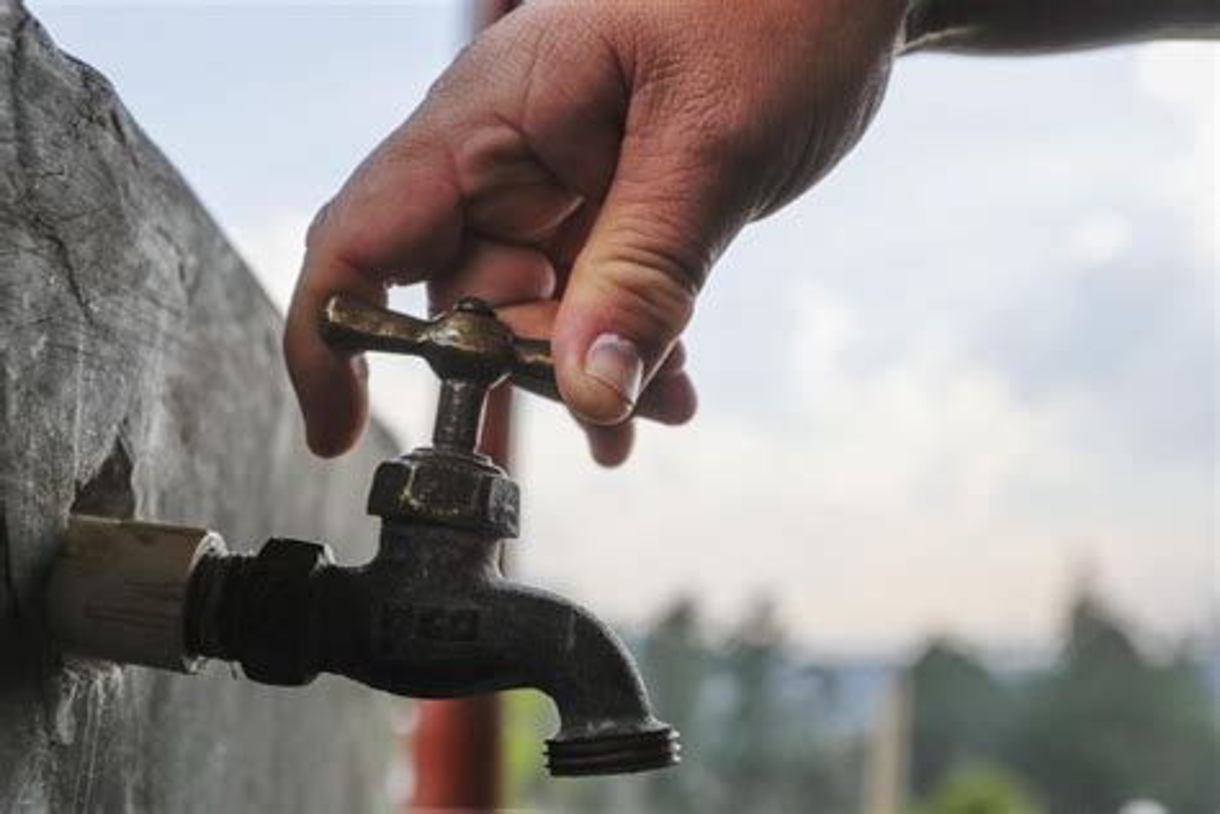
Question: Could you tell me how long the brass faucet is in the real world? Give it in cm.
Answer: 11.7 cm.

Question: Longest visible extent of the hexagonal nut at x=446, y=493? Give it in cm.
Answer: 2.8 cm.

